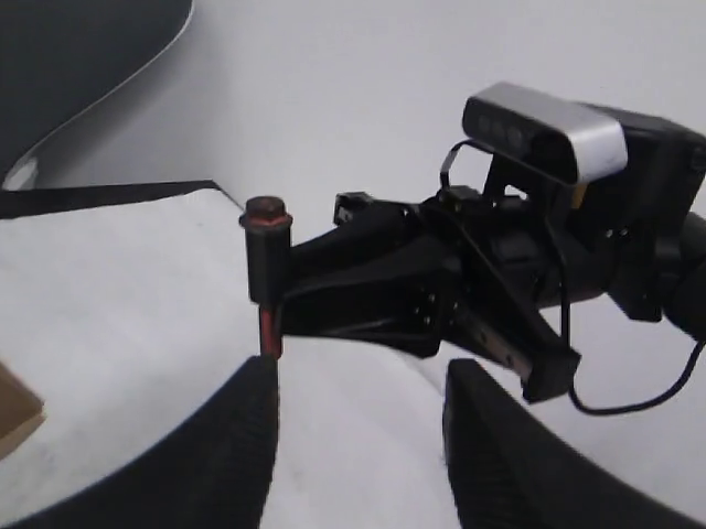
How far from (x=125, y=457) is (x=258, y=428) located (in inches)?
13.94

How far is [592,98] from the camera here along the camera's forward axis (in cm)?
66.0

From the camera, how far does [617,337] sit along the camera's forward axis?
2.262 ft

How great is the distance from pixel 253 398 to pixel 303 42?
2.425 feet

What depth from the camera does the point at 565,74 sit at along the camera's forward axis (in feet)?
2.196

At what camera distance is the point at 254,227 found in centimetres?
20.2

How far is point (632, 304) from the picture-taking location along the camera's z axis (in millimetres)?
293

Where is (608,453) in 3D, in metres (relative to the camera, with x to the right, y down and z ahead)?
(0.338, 0.282, 0.730)

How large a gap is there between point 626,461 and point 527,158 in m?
0.652

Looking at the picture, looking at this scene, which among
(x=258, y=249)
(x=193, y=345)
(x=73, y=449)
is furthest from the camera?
(x=193, y=345)

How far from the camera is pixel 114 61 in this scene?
0.748m

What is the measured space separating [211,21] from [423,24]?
31.9 centimetres

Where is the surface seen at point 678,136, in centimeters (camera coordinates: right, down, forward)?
(14.9, -4.8, 25.1)

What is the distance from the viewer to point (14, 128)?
0.777 metres

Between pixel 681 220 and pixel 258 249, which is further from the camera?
pixel 681 220

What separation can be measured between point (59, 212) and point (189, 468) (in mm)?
571

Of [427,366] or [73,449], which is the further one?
[427,366]

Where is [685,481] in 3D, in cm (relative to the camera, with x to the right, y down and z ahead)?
(42.1, 30.5, 69.6)

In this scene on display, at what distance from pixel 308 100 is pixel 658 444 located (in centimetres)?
65.2

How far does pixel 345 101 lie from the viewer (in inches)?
30.13

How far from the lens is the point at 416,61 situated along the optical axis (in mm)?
719

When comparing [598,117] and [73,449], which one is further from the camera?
[73,449]

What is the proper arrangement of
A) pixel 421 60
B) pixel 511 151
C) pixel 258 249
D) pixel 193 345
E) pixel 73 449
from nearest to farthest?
pixel 258 249, pixel 511 151, pixel 73 449, pixel 193 345, pixel 421 60
